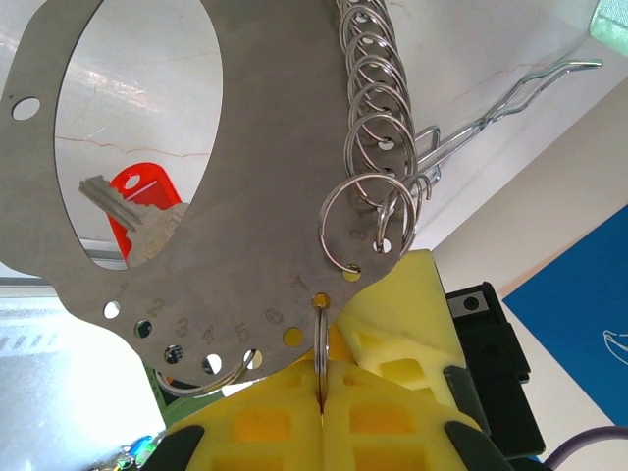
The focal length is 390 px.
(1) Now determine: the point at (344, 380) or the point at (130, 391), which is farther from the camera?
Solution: The point at (130, 391)
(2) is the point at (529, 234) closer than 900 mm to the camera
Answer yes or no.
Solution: Yes
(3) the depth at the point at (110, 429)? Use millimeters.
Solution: 503 mm
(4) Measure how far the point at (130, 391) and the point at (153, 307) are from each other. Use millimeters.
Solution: 395 mm
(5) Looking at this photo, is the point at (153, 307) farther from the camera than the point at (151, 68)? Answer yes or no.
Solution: No
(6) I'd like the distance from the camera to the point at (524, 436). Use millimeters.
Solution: 120 mm
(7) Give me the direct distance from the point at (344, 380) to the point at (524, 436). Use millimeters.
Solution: 80 mm
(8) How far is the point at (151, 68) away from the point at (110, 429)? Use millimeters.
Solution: 502 mm
